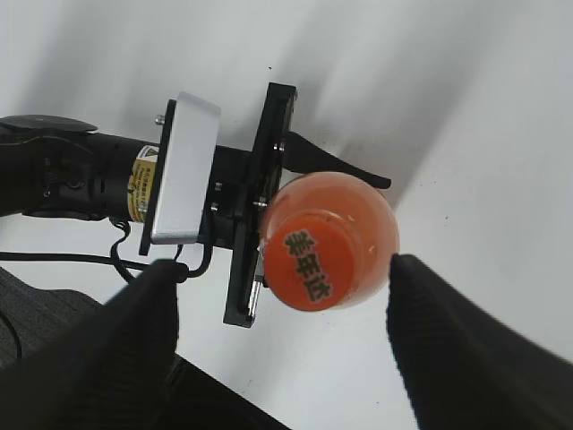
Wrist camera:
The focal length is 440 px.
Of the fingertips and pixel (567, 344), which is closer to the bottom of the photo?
pixel (567, 344)
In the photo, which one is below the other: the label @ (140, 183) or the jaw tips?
the jaw tips
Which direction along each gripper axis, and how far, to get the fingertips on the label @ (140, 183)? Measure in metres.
0.087 to the left, 0.032 down and 0.156 forward
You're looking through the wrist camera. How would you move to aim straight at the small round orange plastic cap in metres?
0.008 to the right and 0.004 up
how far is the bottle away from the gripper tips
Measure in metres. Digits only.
0.022
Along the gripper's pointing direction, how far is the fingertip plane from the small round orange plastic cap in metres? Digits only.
0.012
